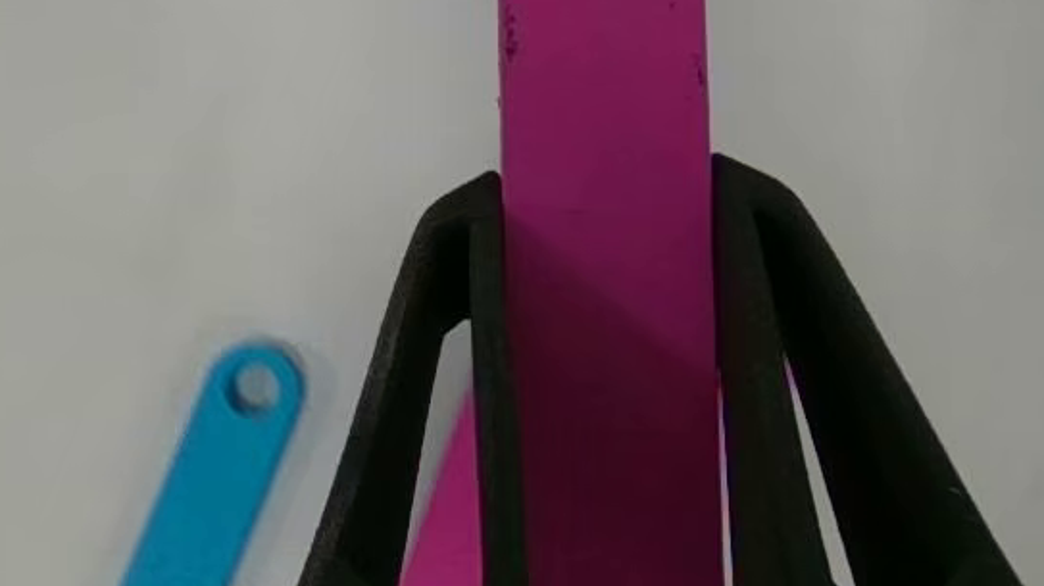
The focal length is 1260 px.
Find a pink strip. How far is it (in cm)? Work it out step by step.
Position in the image: (604, 102)
Endpoints: (502, 172), (707, 165)
Apparent span = sqrt((707 - 502)**2 + (172 - 165)**2) = 205 px
Physical span ~ 1.9 cm
Depth = focal length * physical span / apparent span = 1260 * 1.9 / 205 = 11.7 cm
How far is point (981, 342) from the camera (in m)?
0.257
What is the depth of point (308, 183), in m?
0.258
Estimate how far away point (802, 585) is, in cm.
8.4
